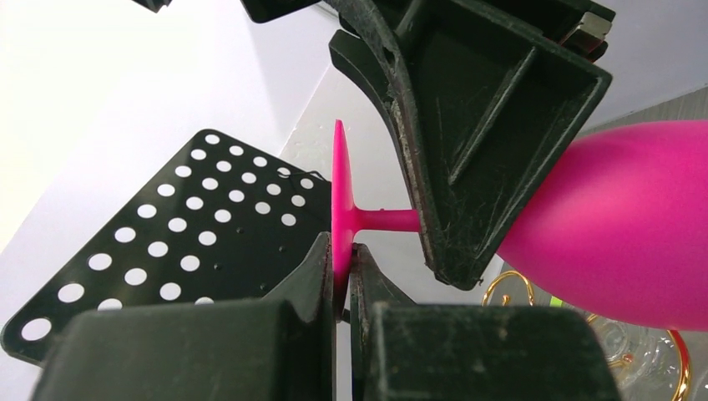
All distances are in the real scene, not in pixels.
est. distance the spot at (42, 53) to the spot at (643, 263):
110.2 cm
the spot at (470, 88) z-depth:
12.1 cm
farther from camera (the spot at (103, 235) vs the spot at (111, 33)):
the spot at (111, 33)
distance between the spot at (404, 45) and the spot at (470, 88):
2.6 cm
